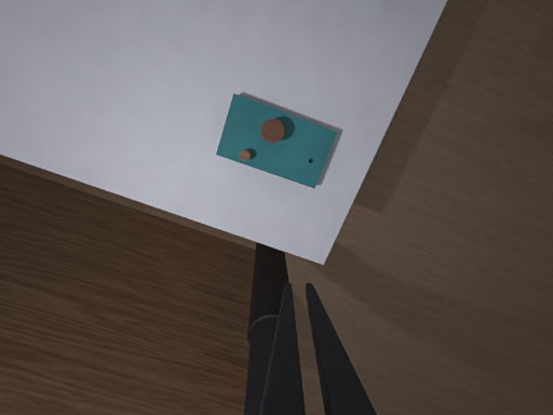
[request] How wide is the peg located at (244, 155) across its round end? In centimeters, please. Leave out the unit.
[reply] 1.5
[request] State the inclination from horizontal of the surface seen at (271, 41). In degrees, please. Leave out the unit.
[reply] 0
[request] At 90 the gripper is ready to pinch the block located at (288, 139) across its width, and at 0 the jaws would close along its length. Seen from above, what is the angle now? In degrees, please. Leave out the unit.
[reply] 19
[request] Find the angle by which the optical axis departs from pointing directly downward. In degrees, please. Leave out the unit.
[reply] 15
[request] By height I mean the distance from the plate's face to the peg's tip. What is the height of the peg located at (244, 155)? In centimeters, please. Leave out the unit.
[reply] 1.9
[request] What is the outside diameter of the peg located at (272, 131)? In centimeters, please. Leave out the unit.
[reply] 3.1
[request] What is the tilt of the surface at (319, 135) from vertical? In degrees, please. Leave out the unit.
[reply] 90
